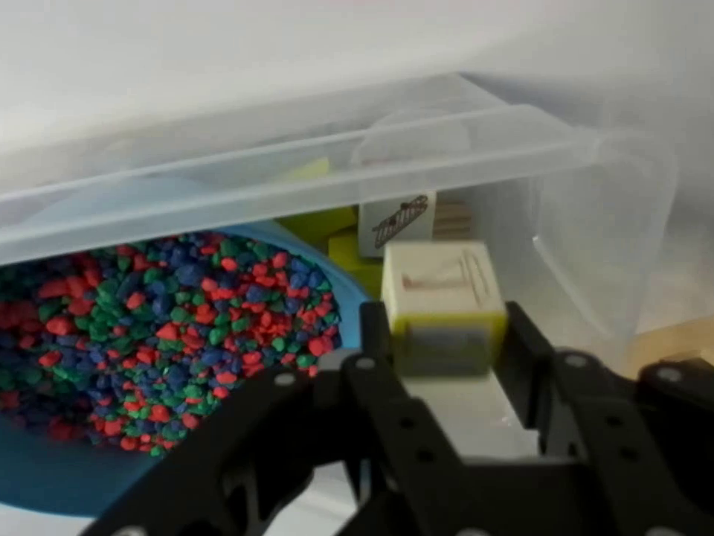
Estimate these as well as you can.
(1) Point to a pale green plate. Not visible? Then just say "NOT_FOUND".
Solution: NOT_FOUND
(2) Find a pale cube and give the pixel. Not visible? Then just say "NOT_FOUND".
Solution: (438,278)
(3) camera to pixel (117,222) distance pls
Tell me briefly.
Solution: Close to 4.7 in.
(4) what is distance of pixel (222,86) to the camera
Tell me briefly.
Solution: 8.7 in, roughly.
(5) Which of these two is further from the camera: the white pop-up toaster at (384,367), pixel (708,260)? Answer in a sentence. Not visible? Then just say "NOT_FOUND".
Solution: NOT_FOUND
